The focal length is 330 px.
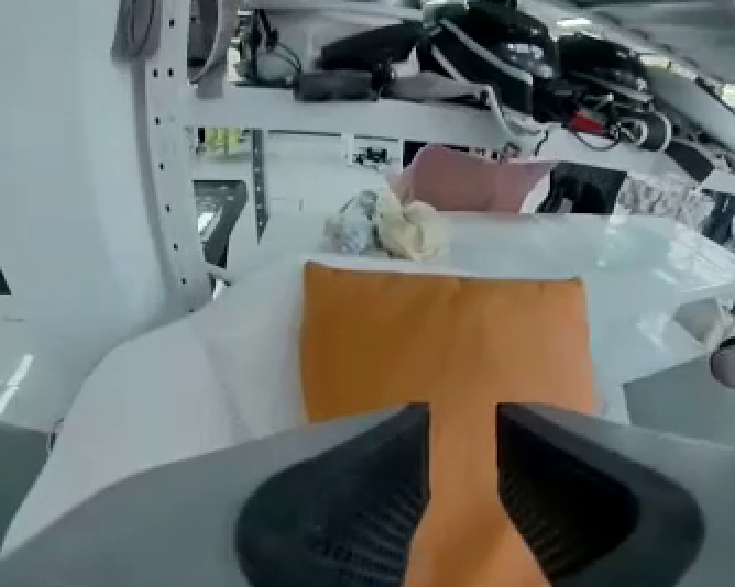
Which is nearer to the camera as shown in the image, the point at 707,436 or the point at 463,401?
the point at 463,401

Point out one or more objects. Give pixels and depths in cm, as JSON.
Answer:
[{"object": "pillow", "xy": [447, 339], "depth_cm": 35.7}]

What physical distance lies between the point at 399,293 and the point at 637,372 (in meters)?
1.130

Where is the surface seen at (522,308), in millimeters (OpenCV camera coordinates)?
(185, 22, 374)

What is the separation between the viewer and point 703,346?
106.3 cm

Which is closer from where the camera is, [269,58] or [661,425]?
[269,58]

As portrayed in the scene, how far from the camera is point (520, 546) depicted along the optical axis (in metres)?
0.293

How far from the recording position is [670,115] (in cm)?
53.6

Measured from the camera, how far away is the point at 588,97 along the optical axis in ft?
1.666

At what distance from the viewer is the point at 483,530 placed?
300 millimetres

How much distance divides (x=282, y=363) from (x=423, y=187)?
3.038ft

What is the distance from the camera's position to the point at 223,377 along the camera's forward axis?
396 millimetres

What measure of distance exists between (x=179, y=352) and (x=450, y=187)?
1.006 m

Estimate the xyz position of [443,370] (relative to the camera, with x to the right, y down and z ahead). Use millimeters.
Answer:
(78, 83, 348)

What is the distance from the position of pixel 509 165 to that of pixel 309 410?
108.5cm

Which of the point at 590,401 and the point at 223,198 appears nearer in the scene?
the point at 590,401

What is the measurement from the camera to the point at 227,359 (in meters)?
0.401

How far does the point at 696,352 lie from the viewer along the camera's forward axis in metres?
1.017
